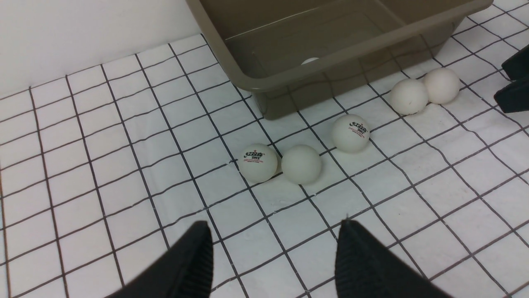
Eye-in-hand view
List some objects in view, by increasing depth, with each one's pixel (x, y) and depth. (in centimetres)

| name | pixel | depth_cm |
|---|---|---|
| white ping pong ball | [301, 164] | 35.6 |
| white ping pong ball | [258, 163] | 35.7 |
| white ping pong ball | [350, 133] | 37.1 |
| white ping pong ball | [409, 96] | 40.2 |
| white ping pong ball | [442, 85] | 40.7 |
| brown plastic bin | [292, 56] | 49.4 |

